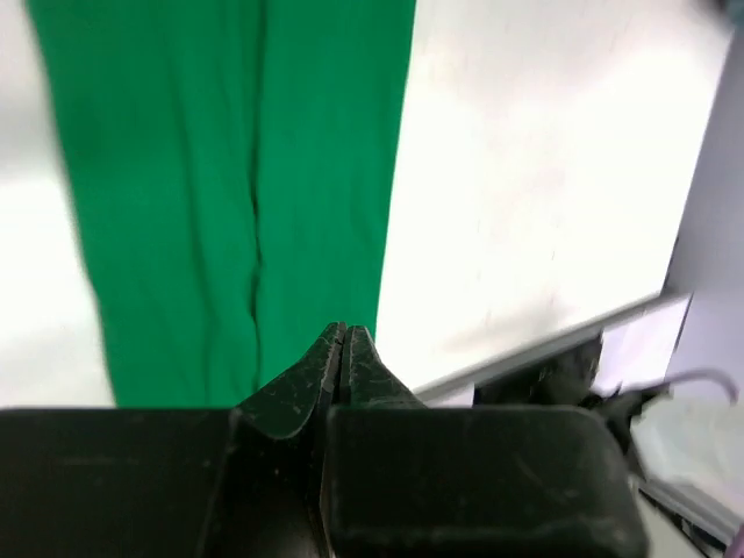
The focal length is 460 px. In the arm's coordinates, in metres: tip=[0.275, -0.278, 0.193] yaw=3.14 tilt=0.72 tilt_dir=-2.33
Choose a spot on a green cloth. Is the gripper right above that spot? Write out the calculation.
Green cloth: pixel (228, 127)
Spot straight below the gripper: (216, 222)
Gap right in the picture ≈ 0.013 m
Gap up in the picture ≈ 0.057 m
Picture right, in the arm's axes = (cos(yaw), sin(yaw)) = (cos(3.14), sin(3.14)) = (-1.000, 0.002)
Picture up, in the arm's axes = (-sin(yaw), cos(yaw)) = (-0.002, -1.000)
Move = gap right × picture right + gap up × picture up = 0.013 × (-1.000, 0.002) + 0.057 × (-0.002, -1.000) = (-0.013, -0.057) m
New position = tip + move = (0.275, -0.278) + (-0.013, -0.057) = (0.262, -0.335) m
Length of the move = √((-0.013)² + (-0.057)²) = 0.058 m
Lined up (within 0.02 m)? 0.058 ≥ 0.02, so no
